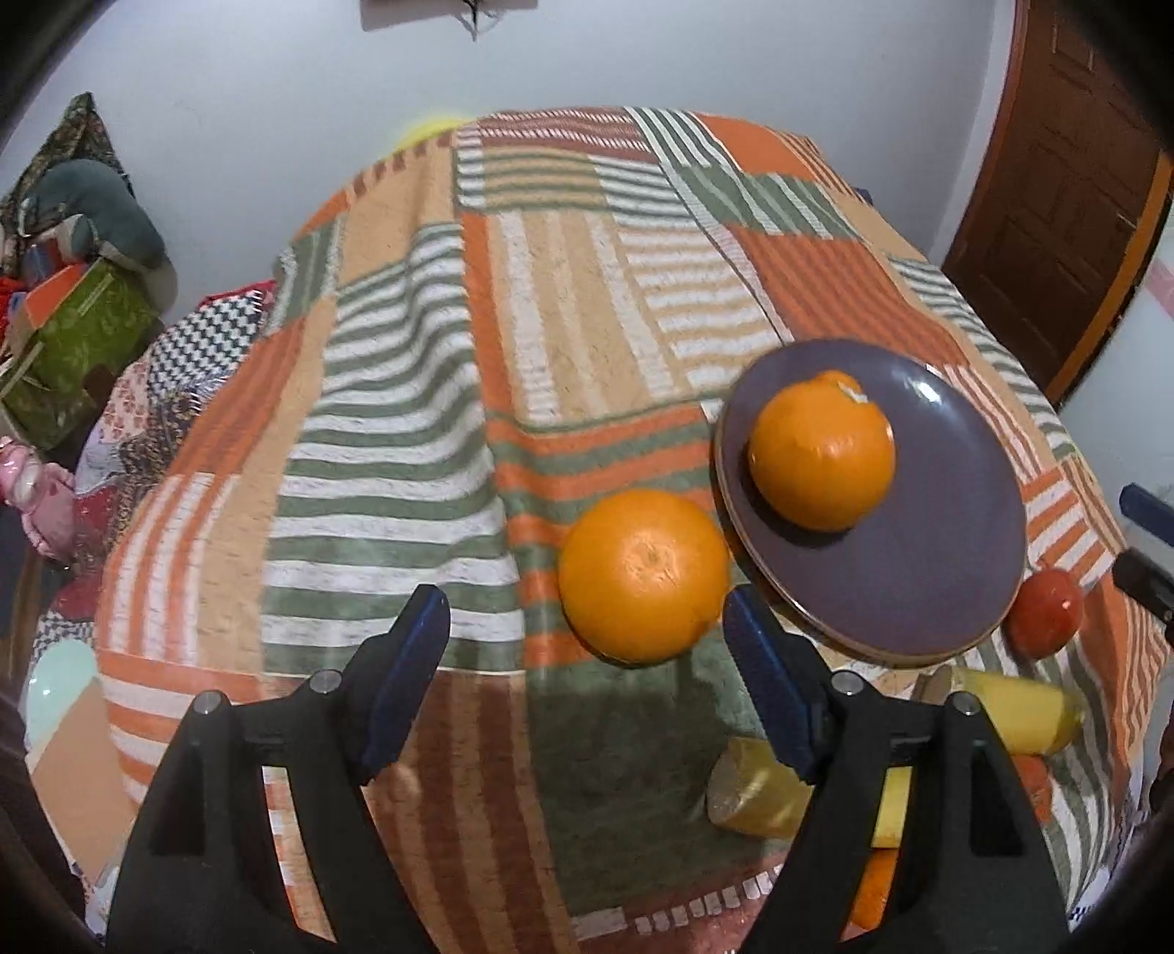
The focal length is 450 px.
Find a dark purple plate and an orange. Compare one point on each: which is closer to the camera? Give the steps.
Dark purple plate: pixel (923, 577), depth ≈ 16.8 cm
Orange: pixel (646, 558), depth ≈ 14.6 cm
Depths: 14.6 < 16.8
Closer: orange
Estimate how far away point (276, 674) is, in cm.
14.0
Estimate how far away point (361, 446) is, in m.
0.218
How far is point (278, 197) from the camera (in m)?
0.804
